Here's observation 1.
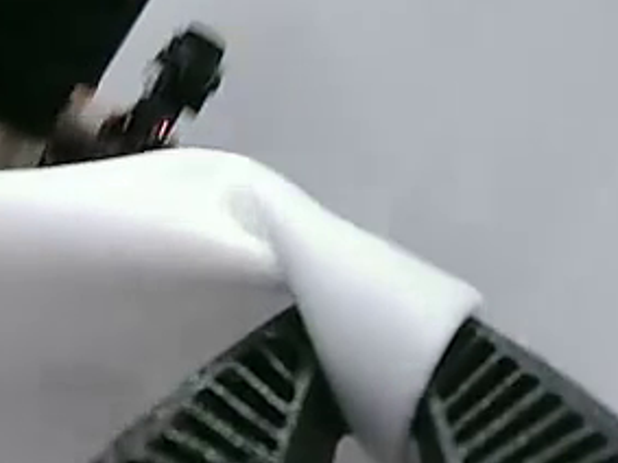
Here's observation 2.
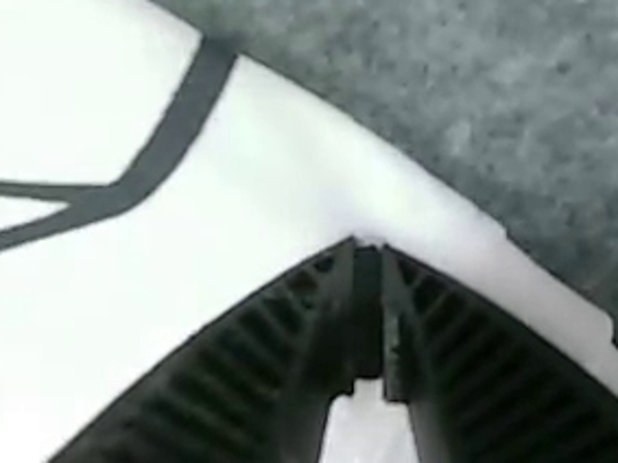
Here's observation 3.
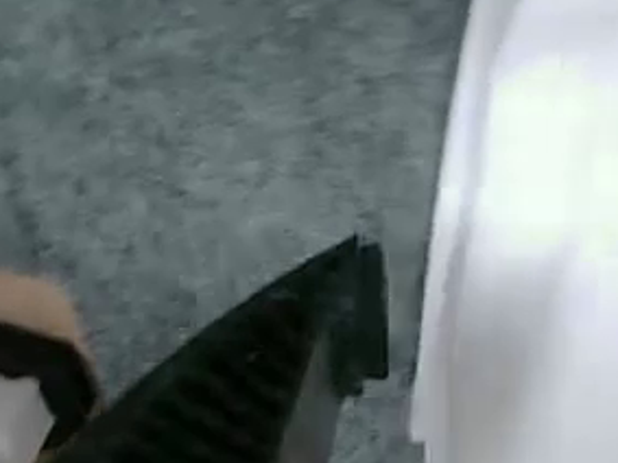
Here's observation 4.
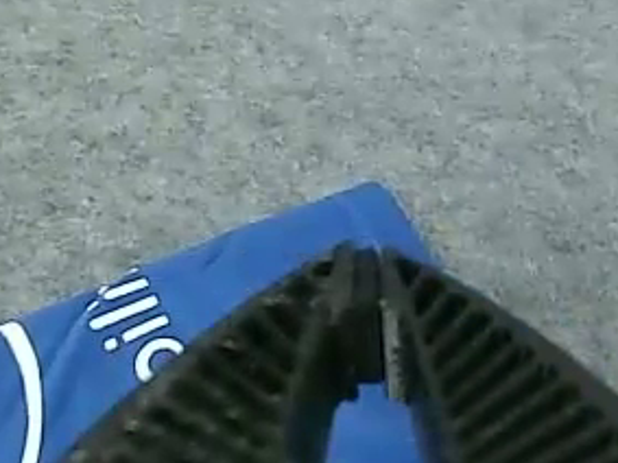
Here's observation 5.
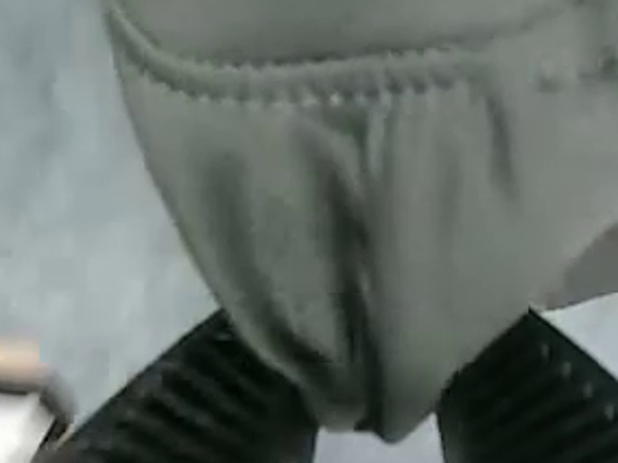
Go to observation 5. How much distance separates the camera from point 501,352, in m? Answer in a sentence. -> Point 501,352 sits about 0.12 m away.
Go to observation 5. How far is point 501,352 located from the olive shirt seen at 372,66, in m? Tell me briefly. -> ~0.04 m
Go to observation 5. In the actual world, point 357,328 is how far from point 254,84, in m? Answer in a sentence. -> They're about 0.03 m apart.
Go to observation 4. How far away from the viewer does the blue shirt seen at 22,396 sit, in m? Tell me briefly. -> Estimated at 0.26 m.
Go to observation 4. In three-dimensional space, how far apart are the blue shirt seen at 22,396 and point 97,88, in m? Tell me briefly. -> Roughly 0.11 m.
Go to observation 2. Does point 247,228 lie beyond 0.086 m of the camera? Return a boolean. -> true
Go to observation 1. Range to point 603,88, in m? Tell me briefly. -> 1.48 m, roughly.
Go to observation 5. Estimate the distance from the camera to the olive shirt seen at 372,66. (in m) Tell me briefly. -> 0.11 m from the camera.
